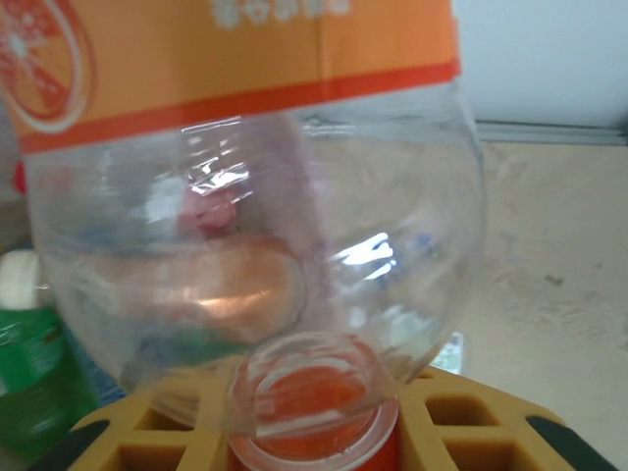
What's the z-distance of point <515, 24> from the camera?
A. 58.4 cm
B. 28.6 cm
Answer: A
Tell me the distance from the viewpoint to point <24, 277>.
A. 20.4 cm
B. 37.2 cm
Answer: A
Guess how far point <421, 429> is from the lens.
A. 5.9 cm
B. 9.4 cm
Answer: A
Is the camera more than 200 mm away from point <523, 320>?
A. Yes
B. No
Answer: A
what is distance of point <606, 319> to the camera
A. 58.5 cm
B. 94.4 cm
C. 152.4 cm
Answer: A
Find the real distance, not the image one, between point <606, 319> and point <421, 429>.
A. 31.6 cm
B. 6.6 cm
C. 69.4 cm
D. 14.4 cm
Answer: C
